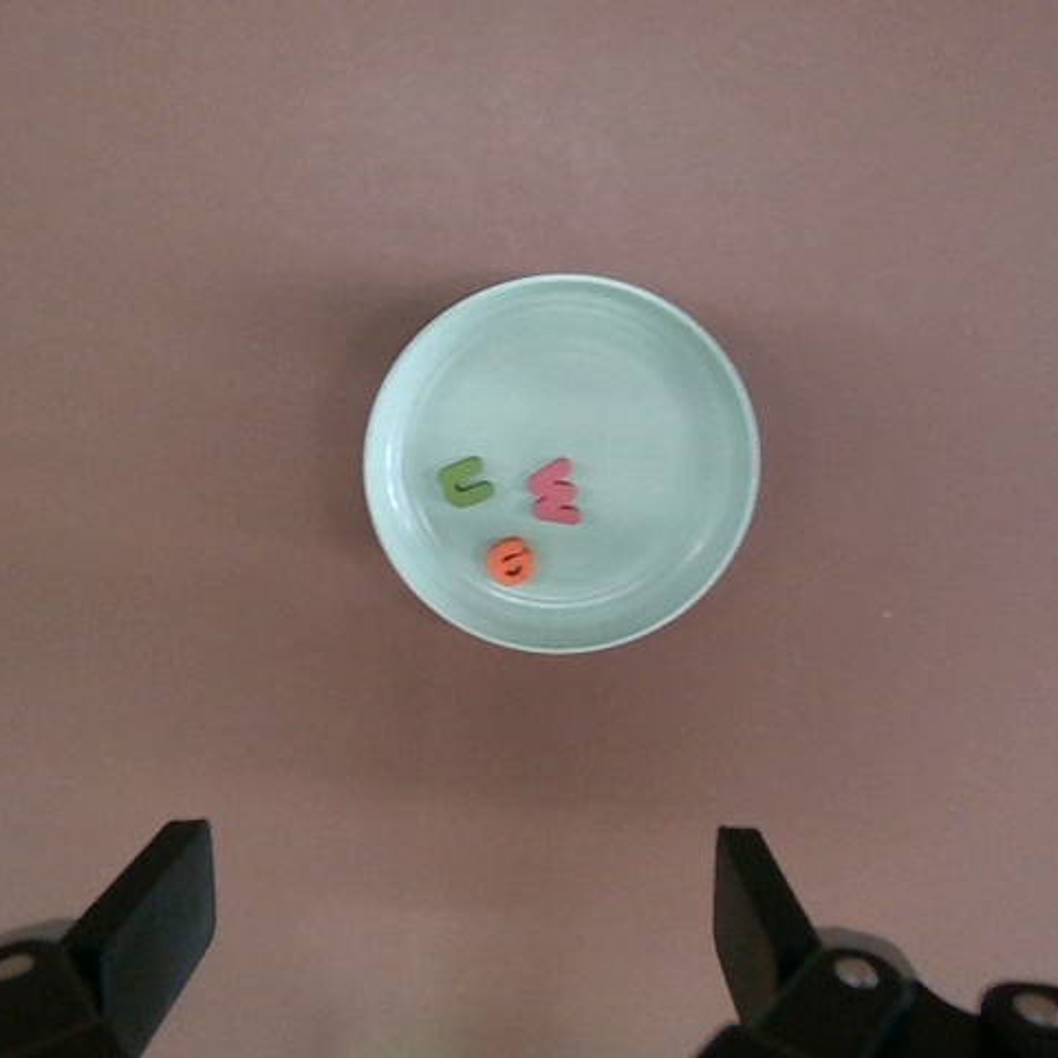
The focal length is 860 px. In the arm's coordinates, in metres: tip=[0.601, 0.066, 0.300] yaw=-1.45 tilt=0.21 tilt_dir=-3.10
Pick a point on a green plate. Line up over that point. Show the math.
Green plate: pixel (563, 417)
Where the gripper would land: (510, 459)
Gap right in the image ≈ 0.028 m
Gap up in the image ≈ 0.023 m
Image right, in the arm's axes = (cos(yaw), sin(yaw)) = (cos(-1.45), sin(-1.45)) = (0.121, -0.993)
Image up, in the arm's axes = (-sin(yaw), cos(yaw)) = (0.993, 0.121)
Move = gap right · image right + gap up · image up = 0.028 · (0.121, -0.993) + 0.023 · (0.993, 0.121) = (0.026, -0.025) m
Target = tip + move = (0.601, 0.066) + (0.026, -0.025) = (0.627, 0.041) m
Distance to move = √(0.026² + (-0.025)²) = 0.036 m
Already lined up (within 0.02 m)? 0.036 ≥ 0.02, so no
